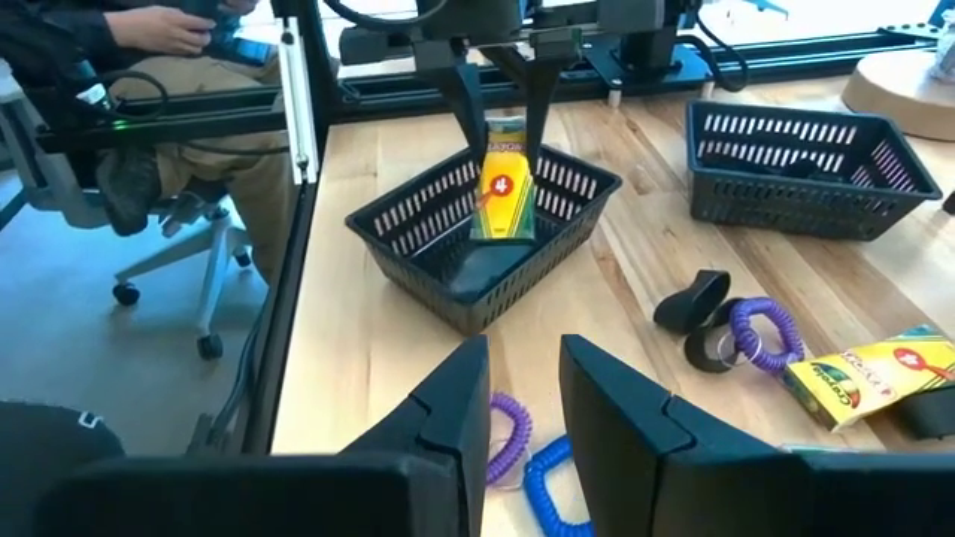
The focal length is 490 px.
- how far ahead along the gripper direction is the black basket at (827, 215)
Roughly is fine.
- Estimated 9 in.
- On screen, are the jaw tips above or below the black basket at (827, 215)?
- The jaw tips appear below the black basket at (827, 215) in the image.
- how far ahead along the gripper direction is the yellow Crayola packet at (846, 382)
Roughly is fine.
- Estimated 5 in.
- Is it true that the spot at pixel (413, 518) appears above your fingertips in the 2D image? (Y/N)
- N.
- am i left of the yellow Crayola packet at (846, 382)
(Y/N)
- Y.
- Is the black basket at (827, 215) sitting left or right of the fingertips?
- The black basket at (827, 215)? right.
